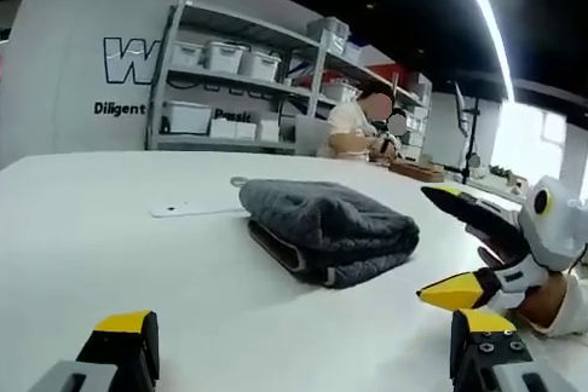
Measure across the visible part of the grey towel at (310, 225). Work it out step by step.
Physical span ≈ 21.4 cm
Edges: (239, 192), (395, 265)
Apparent span = √((395 - 239)² + (265 - 192)²) = 172 px
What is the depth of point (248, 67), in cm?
201.4
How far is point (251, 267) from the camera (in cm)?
23.8
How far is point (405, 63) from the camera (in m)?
4.42
